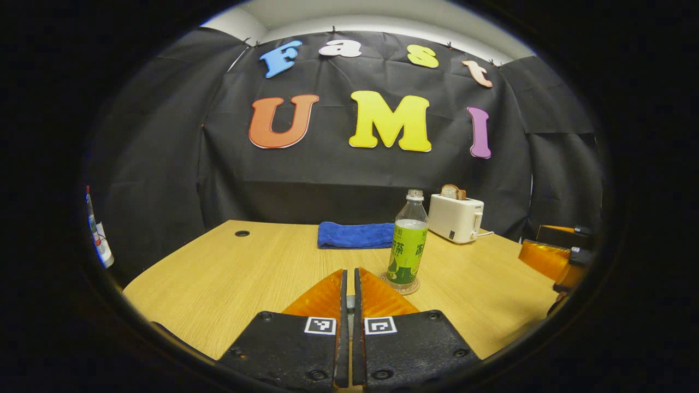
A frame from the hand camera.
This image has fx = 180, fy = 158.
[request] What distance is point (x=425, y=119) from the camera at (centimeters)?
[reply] 62.7 centimeters
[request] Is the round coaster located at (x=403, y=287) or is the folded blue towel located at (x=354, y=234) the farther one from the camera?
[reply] the folded blue towel
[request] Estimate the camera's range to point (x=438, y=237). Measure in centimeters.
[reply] 54.7 centimeters
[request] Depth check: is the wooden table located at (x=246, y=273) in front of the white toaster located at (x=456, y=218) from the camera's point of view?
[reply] yes
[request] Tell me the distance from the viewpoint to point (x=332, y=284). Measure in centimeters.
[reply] 11.6 centimeters
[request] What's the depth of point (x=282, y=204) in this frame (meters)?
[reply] 0.661 meters
